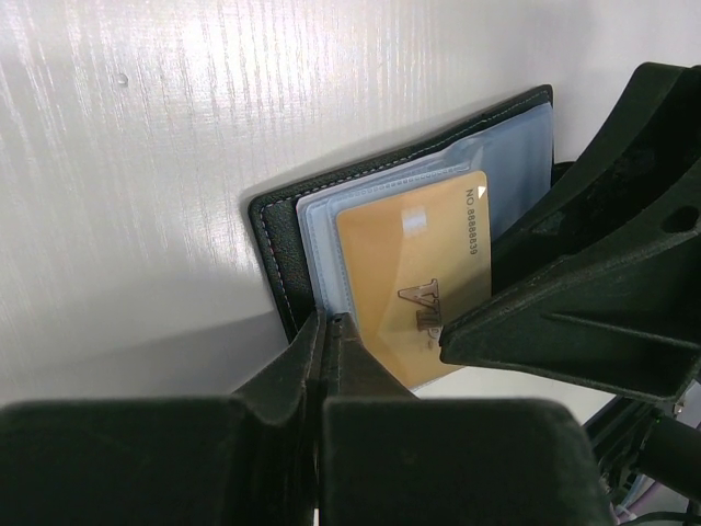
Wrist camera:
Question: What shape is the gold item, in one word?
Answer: Rectangular

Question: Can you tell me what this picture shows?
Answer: A black gripper is positioned around an open dark card holder with clear plastic sleeves and a gold card, on a shiny white surface.

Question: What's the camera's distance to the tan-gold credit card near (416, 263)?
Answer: It's roughly 146 millimetres from the lens.

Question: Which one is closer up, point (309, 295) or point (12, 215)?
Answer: Point (12, 215) is the nearer one.

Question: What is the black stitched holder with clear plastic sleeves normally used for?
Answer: It is normally used for storing and carrying cards.

